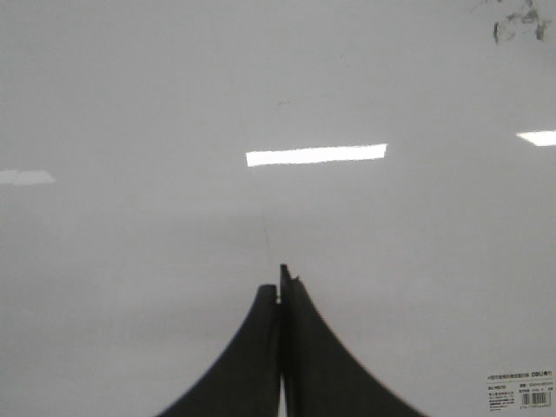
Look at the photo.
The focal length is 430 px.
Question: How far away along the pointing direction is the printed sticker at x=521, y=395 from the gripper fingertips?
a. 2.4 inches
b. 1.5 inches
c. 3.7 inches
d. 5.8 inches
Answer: d. 5.8 inches

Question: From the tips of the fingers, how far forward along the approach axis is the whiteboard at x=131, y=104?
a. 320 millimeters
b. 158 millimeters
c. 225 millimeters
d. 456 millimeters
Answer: c. 225 millimeters

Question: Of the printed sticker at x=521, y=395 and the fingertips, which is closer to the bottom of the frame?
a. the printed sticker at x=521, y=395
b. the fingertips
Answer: a. the printed sticker at x=521, y=395

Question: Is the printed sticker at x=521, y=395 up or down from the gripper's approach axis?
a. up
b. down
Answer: b. down

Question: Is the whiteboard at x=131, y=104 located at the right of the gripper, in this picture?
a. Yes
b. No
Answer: b. No

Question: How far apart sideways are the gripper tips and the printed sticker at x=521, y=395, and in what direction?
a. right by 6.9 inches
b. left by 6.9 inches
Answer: a. right by 6.9 inches

